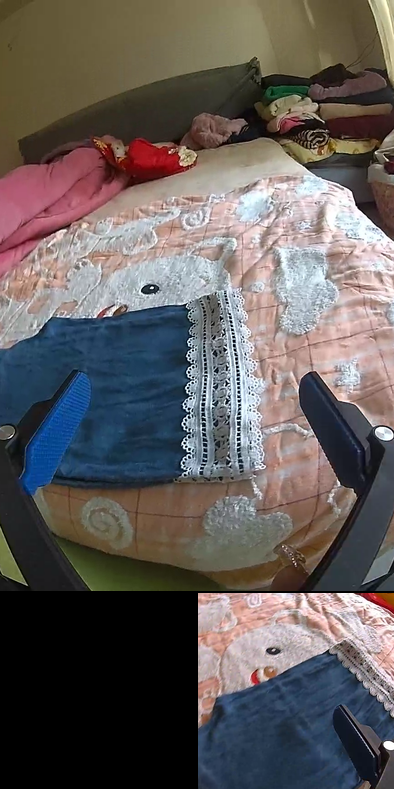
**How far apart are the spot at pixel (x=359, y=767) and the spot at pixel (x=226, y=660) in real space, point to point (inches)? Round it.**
13 inches

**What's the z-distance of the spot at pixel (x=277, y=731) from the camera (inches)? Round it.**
10 inches

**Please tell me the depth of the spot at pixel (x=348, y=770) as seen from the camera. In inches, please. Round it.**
10 inches

